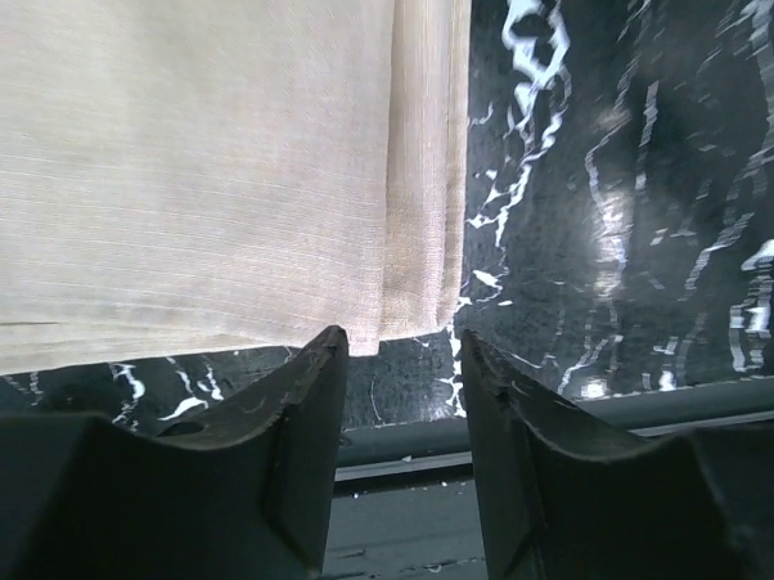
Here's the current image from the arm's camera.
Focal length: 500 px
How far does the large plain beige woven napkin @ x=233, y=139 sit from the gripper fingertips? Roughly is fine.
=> Around 11 centimeters.
